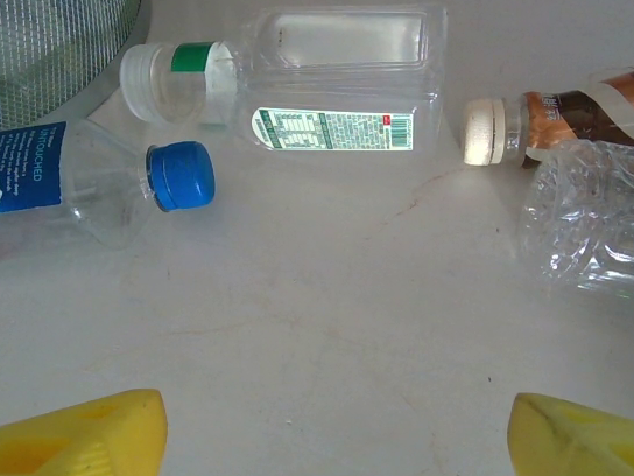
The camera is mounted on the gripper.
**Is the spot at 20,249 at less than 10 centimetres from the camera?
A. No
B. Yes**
A

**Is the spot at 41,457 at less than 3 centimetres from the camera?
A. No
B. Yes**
A

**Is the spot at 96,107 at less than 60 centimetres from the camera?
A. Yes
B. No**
A

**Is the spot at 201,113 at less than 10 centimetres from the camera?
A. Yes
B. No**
B

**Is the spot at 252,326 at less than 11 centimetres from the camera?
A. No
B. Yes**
A

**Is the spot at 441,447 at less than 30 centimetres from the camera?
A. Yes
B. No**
A

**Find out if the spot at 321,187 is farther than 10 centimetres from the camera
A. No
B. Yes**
B

